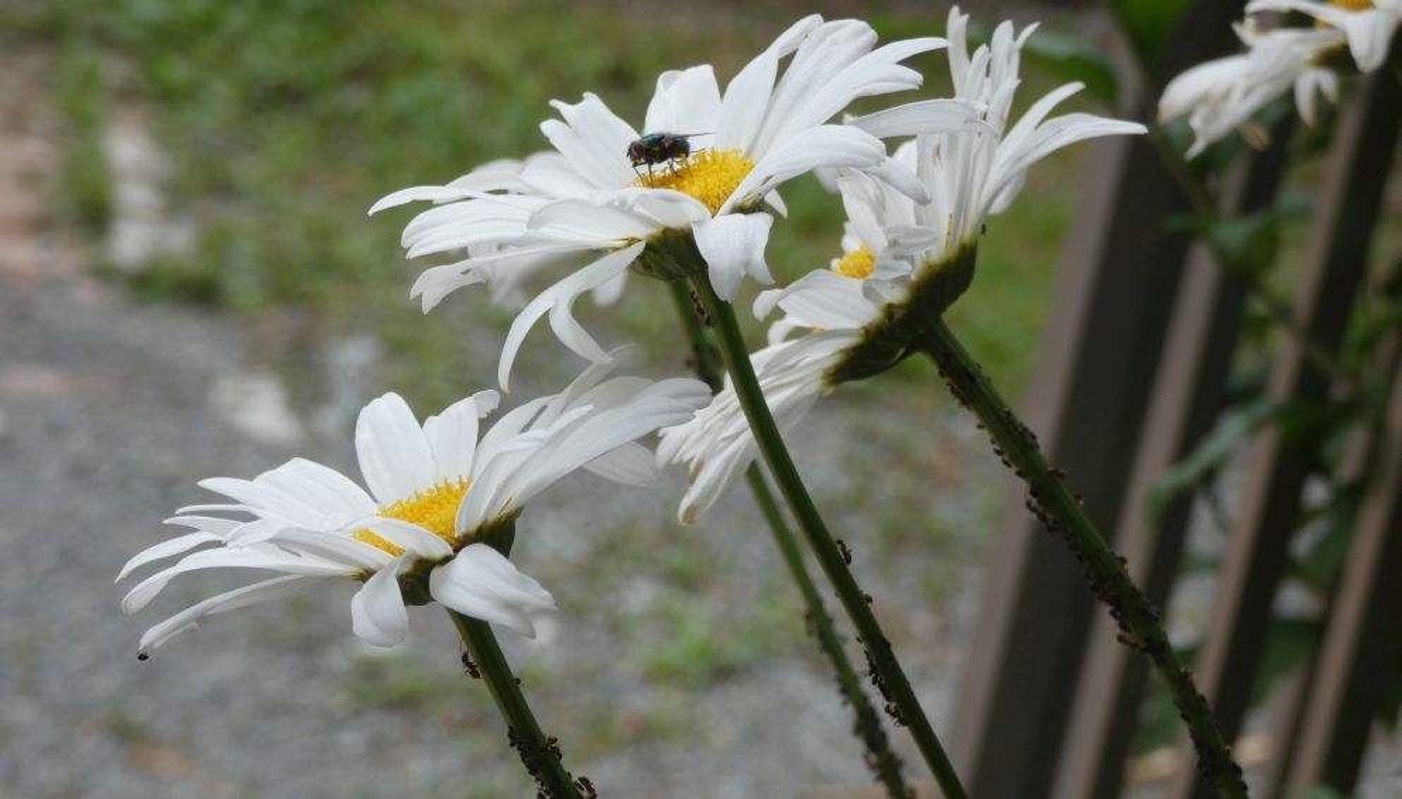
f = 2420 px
From where the picture was taken, the yellow disc floret at (702, 175) is about 32.6 centimetres away.
The real-world distance between the white petal at (226, 562) and the point at (283, 576) is approximately 0.7 centimetres.
The depth of the white petal at (226, 562) is 30.0 centimetres.
The white flower in background at (672, 194) has a depth from the camera of 29.2 centimetres.
